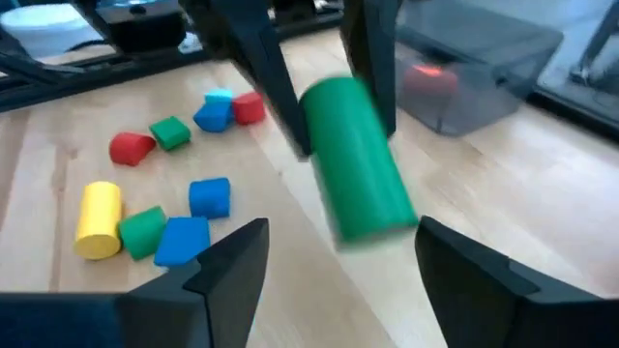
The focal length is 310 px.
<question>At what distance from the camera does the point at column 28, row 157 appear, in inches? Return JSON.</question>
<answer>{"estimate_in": 13.6}</answer>
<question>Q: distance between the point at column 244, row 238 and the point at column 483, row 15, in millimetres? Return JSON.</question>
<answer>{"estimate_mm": 447}</answer>
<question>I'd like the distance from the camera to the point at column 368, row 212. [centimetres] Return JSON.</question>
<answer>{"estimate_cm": 10.3}</answer>
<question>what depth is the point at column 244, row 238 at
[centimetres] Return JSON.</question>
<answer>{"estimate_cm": 8.6}</answer>
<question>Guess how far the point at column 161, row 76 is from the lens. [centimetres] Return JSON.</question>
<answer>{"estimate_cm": 46.9}</answer>
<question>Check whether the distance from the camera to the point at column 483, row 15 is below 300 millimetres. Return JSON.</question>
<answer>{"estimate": false}</answer>
